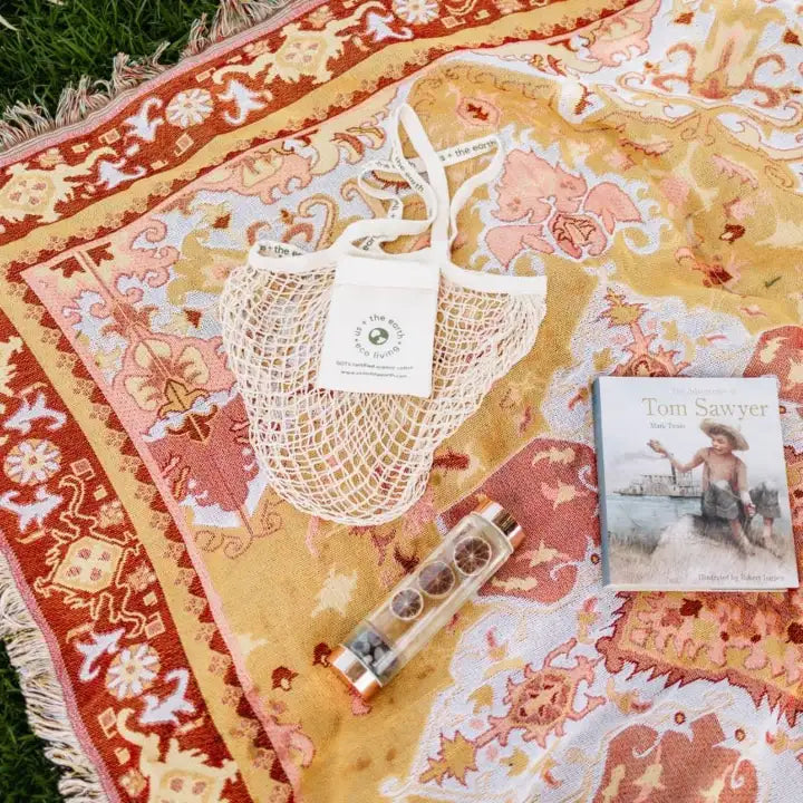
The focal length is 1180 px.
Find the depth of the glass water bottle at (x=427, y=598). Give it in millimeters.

1219 mm.

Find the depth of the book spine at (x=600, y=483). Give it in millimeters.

1273 mm.

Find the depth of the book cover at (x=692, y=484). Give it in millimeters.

1262 mm.

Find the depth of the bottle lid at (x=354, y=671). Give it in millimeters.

1194 mm.

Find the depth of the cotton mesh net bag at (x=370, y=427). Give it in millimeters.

1287 mm.

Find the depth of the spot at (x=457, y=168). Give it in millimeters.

1402 mm.

